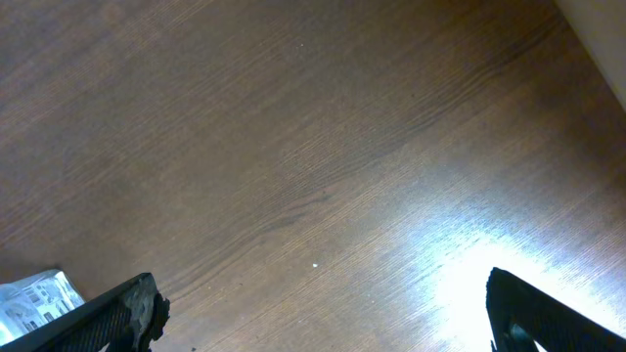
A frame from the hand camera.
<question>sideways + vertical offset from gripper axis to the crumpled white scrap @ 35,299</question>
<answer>Left by 275 mm, down by 173 mm.</answer>
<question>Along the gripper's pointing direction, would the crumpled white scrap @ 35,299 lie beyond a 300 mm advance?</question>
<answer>No.</answer>
